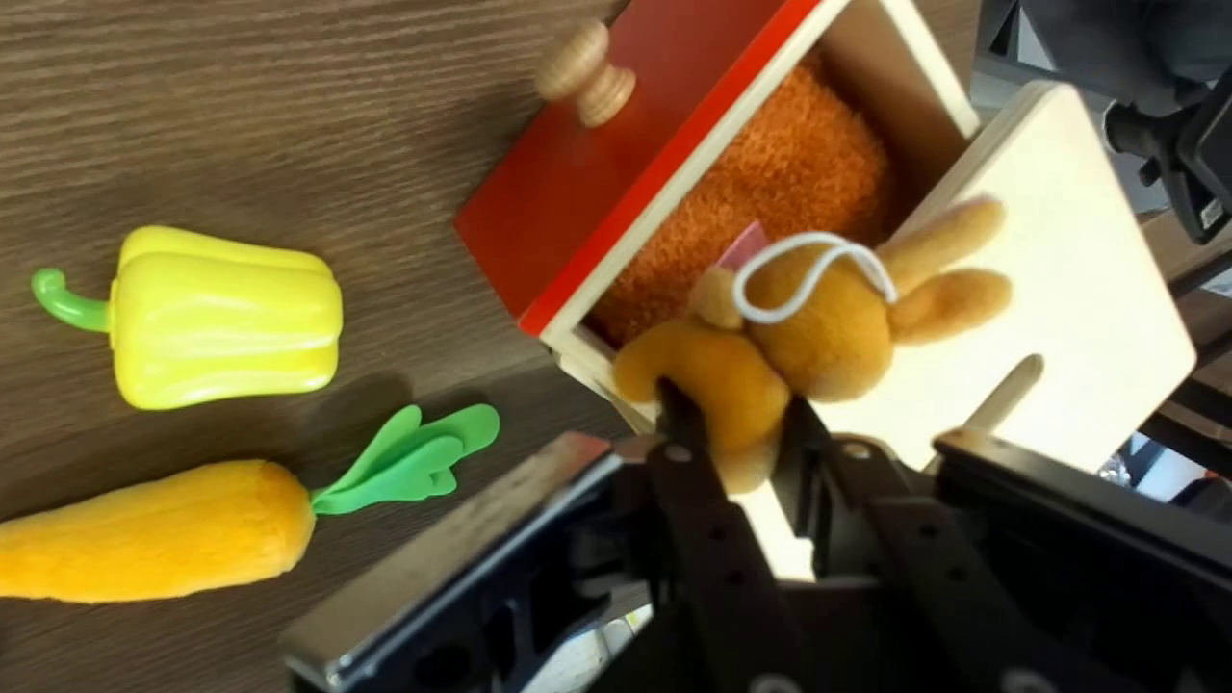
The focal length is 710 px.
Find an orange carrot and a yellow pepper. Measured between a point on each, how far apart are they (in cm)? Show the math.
Orange carrot: pixel (164, 530), depth ≈ 22.5 cm
Yellow pepper: pixel (227, 318), depth ≈ 19.1 cm
Gap across the image ≈ 7.7 cm
Depth gap = 22.5 - 19.1 = 3.4 cm
Distance = √(gap across the image² + depth gap²) = √(7.7² + 3.4²) = 8.4 cm
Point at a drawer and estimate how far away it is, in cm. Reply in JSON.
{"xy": [616, 154], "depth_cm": 18.2}
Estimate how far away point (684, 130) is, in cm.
16.5
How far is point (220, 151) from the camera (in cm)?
21.3
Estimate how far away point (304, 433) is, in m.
0.264
